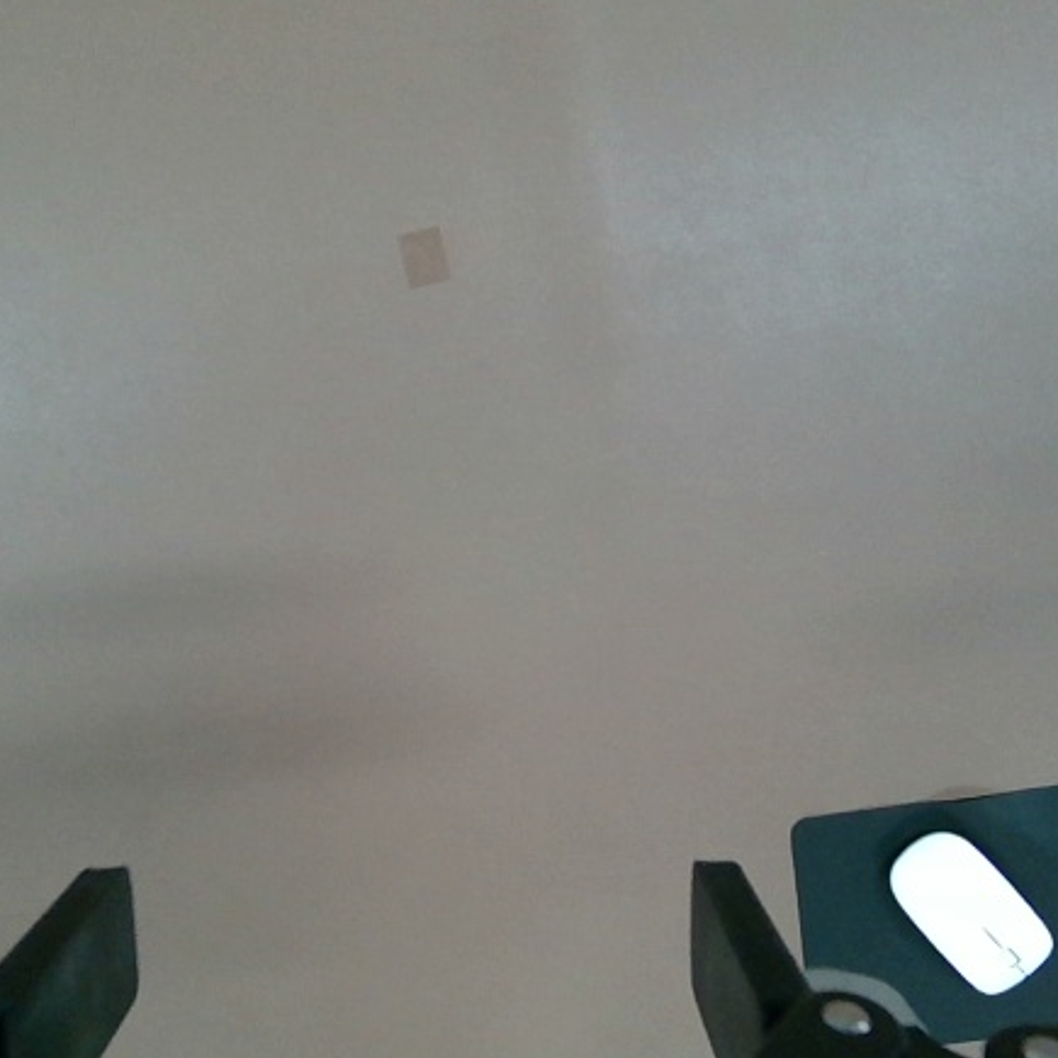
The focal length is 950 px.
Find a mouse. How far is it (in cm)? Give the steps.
Pixel: (952, 893)
Opposite edges: (911, 847), (1029, 977)
Size in the image = √((1029 - 911)² + (977 - 847)²) = 176 px
Actual size ≈ 10.7 cm
Depth = focal length × actual size / size in the image = 950 × 10.7 / 176 = 57.8 cm
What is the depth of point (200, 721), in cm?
56.0
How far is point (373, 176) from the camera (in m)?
0.52
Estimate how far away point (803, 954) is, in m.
0.58
